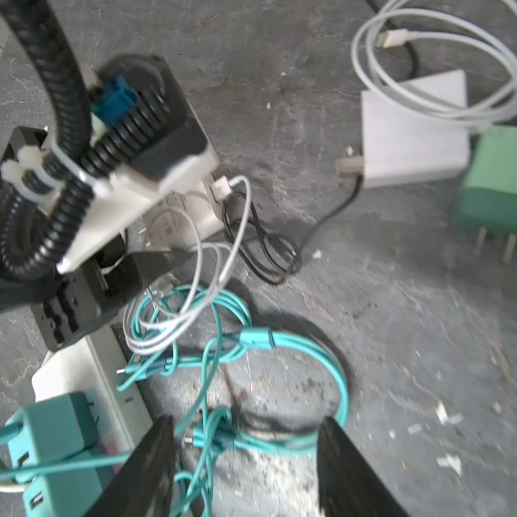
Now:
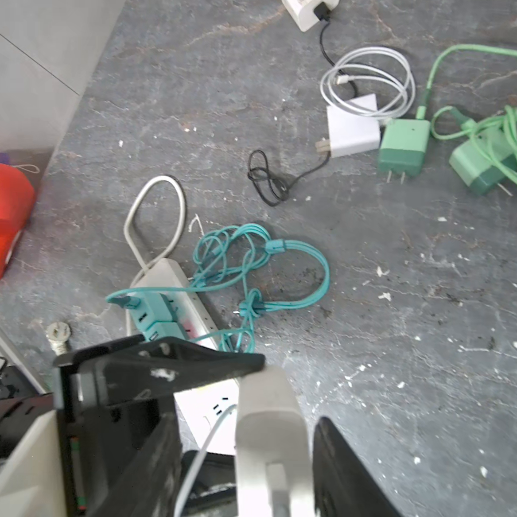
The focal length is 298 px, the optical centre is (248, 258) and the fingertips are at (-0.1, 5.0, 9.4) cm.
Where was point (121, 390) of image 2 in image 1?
out of view
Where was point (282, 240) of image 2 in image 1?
[269, 331]
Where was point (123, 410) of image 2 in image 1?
out of view
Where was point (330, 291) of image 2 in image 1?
[348, 430]
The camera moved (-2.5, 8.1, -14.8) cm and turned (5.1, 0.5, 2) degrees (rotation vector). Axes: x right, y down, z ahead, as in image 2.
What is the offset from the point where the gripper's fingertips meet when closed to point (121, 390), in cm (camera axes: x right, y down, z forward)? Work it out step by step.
Match in image 1: out of view, so can't triangulate
Estimated depth ≈ 14.0 cm
Right of the camera ≈ -6.0 cm
Down from the camera ≈ 5.8 cm
From the fingertips = (right, down, depth) - fingertips = (-6.0, 5.8, 14.0) - (-0.1, 5.0, 9.4) = (-5.9, 0.8, 4.6) cm
Between the fingers? no
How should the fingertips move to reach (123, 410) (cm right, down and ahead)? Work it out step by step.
Match in image 1: out of view, so can't triangulate
Estimated depth ≈ 15.5 cm
Right of the camera ≈ -6.5 cm
Down from the camera ≈ 7.4 cm
From the fingertips = (right, down, depth) - fingertips = (-6.5, 7.4, 15.5) - (-0.1, 5.0, 9.4) = (-6.4, 2.4, 6.1) cm
Between the fingers? no
